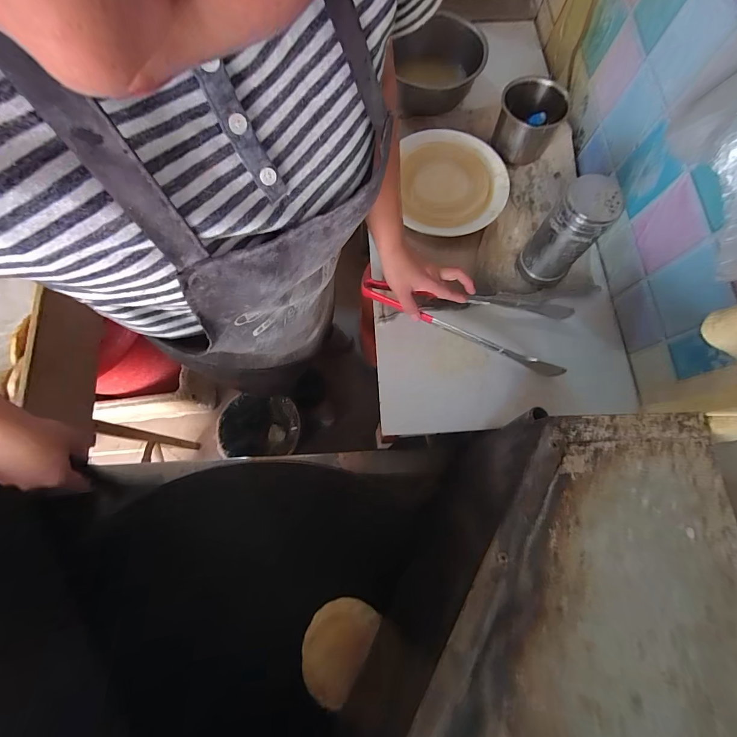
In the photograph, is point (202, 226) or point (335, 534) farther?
point (335, 534)

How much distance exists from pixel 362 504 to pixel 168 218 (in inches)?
24.05

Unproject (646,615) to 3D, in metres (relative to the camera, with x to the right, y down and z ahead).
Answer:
(0.213, 0.189, 0.267)

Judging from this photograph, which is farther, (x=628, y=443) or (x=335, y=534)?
(x=335, y=534)

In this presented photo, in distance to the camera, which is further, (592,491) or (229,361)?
(229,361)

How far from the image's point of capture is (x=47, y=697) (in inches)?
16.87

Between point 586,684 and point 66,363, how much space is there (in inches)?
37.88

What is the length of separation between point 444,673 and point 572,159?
822mm

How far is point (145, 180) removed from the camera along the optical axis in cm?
17.5

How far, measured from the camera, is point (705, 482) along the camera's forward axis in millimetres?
302

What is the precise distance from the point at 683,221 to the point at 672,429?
339mm

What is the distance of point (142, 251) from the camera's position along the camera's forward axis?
0.205m

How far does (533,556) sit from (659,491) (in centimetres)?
12.5

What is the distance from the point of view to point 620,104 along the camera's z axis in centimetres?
57.6

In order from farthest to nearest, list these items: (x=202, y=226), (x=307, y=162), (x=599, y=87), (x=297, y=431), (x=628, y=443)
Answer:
(x=297, y=431) → (x=599, y=87) → (x=628, y=443) → (x=307, y=162) → (x=202, y=226)

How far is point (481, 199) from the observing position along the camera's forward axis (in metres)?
0.640

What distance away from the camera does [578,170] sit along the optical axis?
674 millimetres

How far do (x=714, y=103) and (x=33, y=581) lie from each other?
1.049 metres

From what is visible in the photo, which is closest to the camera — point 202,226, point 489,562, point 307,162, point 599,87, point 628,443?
point 202,226

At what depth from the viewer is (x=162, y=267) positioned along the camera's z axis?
0.707 feet

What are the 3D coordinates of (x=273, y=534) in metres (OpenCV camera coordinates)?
(-0.184, 0.321, 0.676)

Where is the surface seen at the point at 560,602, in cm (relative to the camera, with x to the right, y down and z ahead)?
(14.9, 18.1, 27.0)

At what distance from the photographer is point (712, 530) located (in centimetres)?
29.0
